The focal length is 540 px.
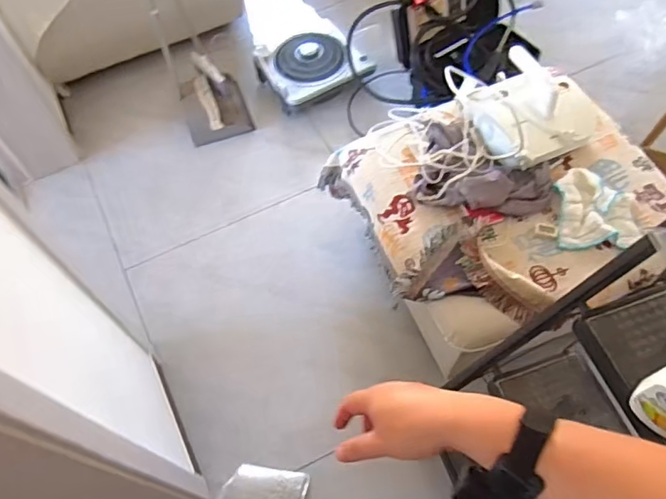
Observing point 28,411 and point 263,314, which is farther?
point 263,314

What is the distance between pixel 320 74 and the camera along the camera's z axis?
1.954 m

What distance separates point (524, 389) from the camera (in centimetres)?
104.1

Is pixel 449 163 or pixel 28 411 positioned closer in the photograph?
pixel 28 411

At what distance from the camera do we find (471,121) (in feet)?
4.315

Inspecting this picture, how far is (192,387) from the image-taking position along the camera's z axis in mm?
1489

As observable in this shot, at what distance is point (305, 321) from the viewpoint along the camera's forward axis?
62.83 inches

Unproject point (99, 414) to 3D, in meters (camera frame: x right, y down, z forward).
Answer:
(-0.455, 0.322, 0.994)

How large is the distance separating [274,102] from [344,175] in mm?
711

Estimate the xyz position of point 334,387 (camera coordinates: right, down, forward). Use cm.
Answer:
(0.2, 39.7, 150.9)

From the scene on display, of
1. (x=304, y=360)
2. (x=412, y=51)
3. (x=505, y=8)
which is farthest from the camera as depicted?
(x=505, y=8)

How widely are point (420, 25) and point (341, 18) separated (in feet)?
2.269

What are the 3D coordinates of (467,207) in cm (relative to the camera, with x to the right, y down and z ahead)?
(30.2, -9.0, 123.8)

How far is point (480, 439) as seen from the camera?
41.5 cm

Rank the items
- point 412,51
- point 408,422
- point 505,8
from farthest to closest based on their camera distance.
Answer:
point 505,8 → point 412,51 → point 408,422

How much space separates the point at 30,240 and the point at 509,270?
0.939 m

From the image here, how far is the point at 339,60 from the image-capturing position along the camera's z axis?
1.956m

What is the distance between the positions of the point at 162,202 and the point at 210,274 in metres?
0.404

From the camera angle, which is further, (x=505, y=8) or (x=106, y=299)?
(x=505, y=8)

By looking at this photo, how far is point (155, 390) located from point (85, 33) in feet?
4.159

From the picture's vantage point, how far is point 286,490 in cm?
129.8

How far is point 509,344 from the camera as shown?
106.4cm

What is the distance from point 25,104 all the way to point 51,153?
0.203m
